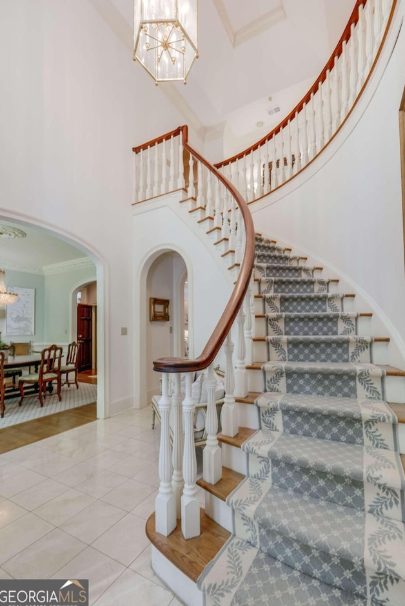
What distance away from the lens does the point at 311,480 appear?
1.31 meters

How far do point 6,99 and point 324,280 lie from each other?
12.2 feet

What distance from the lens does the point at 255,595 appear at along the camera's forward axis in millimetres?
1058

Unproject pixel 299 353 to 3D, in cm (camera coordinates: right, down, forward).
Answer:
(73, 38, 204)

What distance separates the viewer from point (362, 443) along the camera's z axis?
4.72 ft

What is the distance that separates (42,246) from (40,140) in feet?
10.8

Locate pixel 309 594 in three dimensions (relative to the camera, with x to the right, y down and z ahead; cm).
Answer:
(41, 111, 105)

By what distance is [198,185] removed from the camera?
3.82 m

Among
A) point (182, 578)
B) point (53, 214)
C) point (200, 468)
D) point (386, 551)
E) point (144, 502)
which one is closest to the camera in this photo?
point (386, 551)

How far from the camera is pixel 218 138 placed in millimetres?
6318

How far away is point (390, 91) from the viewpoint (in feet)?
6.13

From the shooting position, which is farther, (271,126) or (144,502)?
(271,126)

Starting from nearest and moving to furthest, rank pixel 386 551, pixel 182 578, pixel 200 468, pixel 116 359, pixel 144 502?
pixel 386 551, pixel 182 578, pixel 144 502, pixel 200 468, pixel 116 359

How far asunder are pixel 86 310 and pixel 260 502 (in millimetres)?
8221

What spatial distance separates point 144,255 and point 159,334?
1.40m

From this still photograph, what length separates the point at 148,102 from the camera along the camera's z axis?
4.78m

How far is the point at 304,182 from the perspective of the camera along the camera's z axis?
3.56m

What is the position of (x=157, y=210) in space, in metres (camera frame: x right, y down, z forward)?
(-0.67, -1.40, 4.08)

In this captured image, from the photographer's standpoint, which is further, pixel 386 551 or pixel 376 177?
pixel 376 177

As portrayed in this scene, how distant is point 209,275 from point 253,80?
179 inches

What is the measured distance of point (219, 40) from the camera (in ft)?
15.4

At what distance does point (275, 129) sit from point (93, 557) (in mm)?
4982

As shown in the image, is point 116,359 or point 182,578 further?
point 116,359
